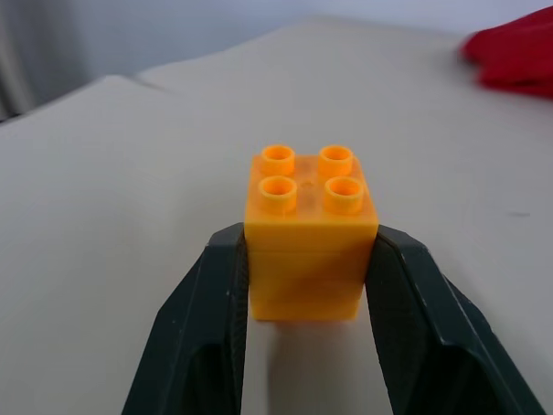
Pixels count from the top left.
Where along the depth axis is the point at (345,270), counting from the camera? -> 93 mm
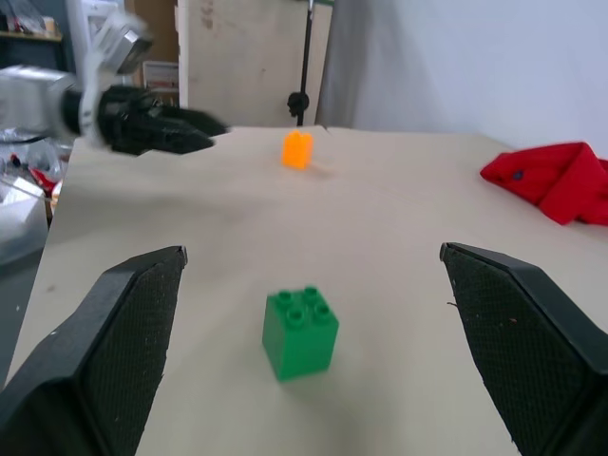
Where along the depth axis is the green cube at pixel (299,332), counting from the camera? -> 193 mm
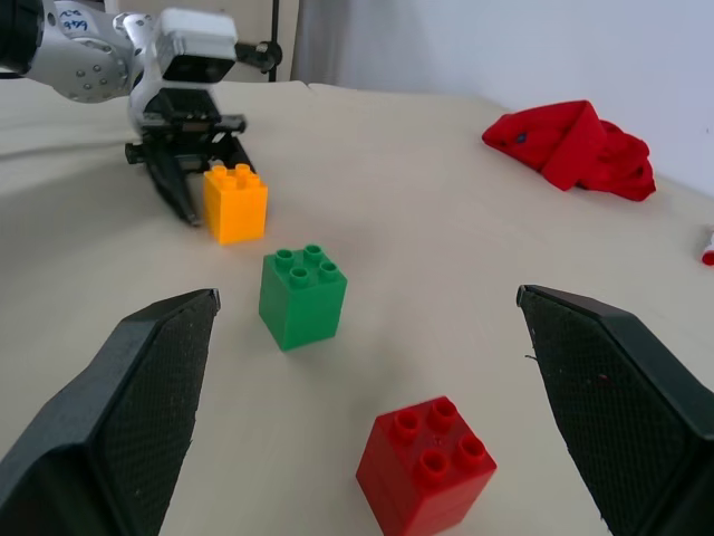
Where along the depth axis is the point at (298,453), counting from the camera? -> 179 mm
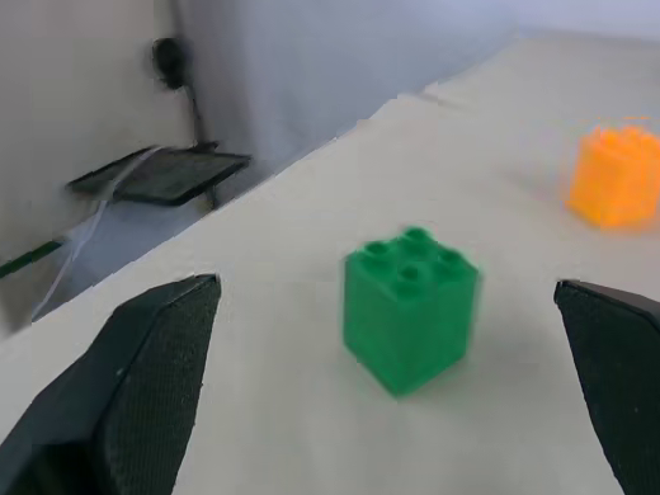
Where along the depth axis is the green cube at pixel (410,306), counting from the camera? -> 146 mm
